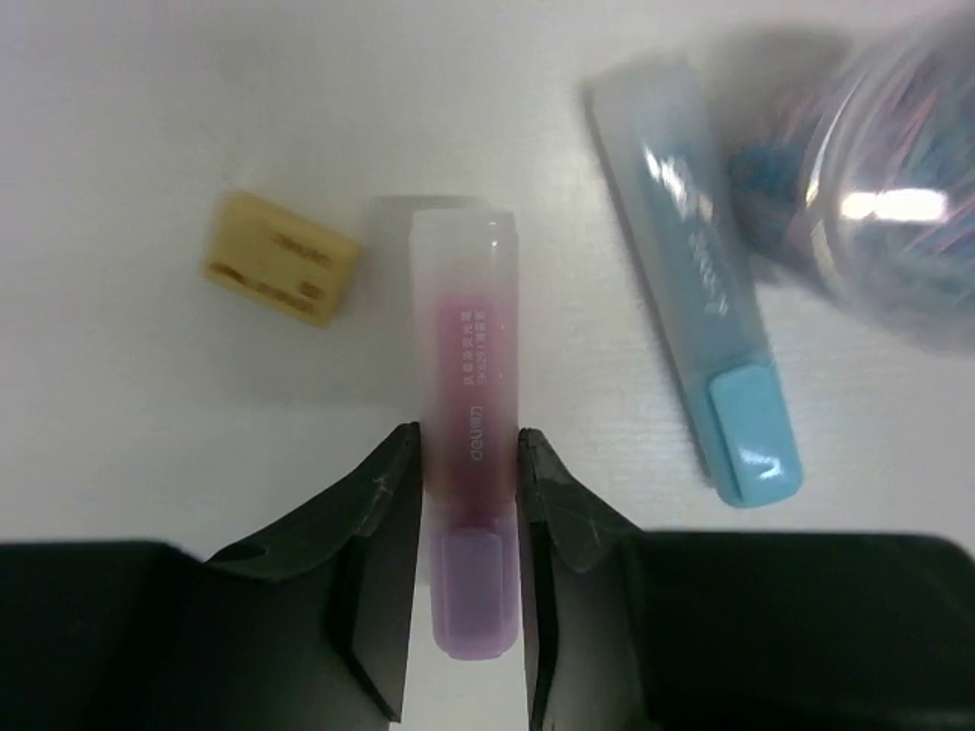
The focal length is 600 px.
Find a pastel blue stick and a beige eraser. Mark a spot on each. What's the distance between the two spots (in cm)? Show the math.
Pastel blue stick: at (693, 274), depth ≈ 14.2 cm
Beige eraser: at (284, 256), depth ≈ 14.2 cm
Gap across the image ≈ 9.8 cm
Depth gap = 14.2 - 14.2 = 0.0 cm
Straight-line distance = √(gap across the image² + depth gap²) = √(9.8² + 0.0²) = 9.8 cm
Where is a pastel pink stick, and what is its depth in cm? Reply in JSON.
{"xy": [465, 351], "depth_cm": 12.8}
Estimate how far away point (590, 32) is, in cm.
13.5
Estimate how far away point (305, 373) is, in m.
0.165
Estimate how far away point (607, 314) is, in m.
0.158
